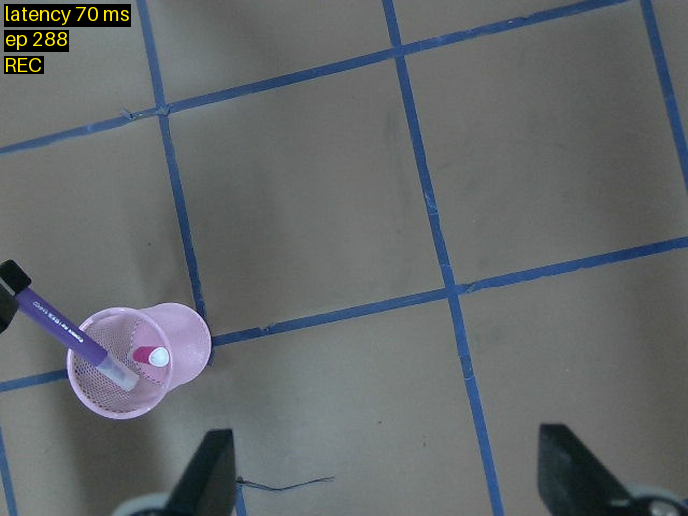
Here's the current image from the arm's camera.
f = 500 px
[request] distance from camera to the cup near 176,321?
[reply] approximately 446 millimetres
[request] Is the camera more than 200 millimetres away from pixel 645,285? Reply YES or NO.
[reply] YES
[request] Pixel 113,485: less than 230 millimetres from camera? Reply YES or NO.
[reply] NO
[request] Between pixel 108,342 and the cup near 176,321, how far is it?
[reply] approximately 70 millimetres
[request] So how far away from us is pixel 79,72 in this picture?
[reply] approximately 514 millimetres
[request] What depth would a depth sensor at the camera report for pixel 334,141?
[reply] approximately 493 millimetres
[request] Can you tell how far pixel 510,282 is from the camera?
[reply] approximately 479 millimetres
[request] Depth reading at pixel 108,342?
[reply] approximately 456 millimetres
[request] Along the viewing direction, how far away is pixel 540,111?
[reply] approximately 478 millimetres
